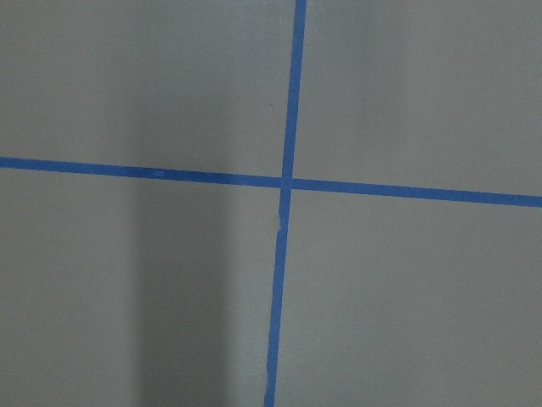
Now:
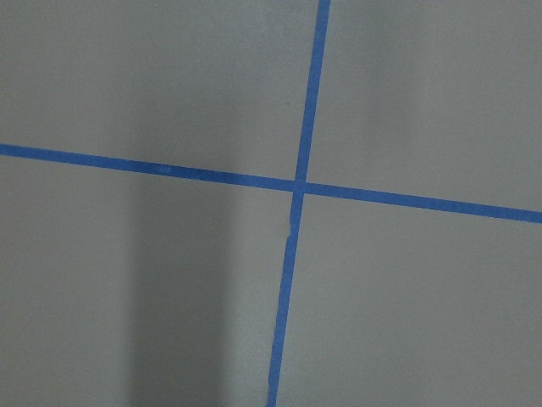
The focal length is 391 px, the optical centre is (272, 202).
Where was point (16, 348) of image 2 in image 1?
[26, 349]
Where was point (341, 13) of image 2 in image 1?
[317, 16]
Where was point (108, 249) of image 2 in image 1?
[109, 252]
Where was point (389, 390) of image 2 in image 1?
[382, 372]
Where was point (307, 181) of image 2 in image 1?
[294, 177]
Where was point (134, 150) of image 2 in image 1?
[128, 156]
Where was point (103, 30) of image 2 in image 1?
[93, 45]
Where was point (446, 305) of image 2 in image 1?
[432, 288]
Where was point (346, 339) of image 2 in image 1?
[339, 325]
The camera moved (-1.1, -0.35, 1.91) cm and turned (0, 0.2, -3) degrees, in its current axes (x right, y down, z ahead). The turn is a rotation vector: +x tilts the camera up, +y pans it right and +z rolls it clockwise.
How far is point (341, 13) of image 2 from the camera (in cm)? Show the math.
Match in image 1: (317, 16)
Lens distortion: small
Corrected for the turn = (317, 16) rotated by (0, -0.2, 3) degrees = (325, 19)
Parallax in x = 325 - 341 = -16 px
Pixels from centre = 325 - 272 = 53 px
Depth = (focal length * move right - pixels from centre * move ahead) / parallax = (391 * (-1.1) - 53 * 1.91) / (-16) = (-430.1 - 101.23) / (-16) = -531.33 / (-16) = 33.2 cm
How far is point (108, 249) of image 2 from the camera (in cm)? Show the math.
Match in image 1: (109, 252)
Lens distortion: small
Corrected for the turn = (109, 252) rotated by (0, -0.2, 3) degrees = (105, 243)
Parallax in y = 243 - 249 = -6 px, too small to triangulate
Depth by eye ≈ 35.5 cm
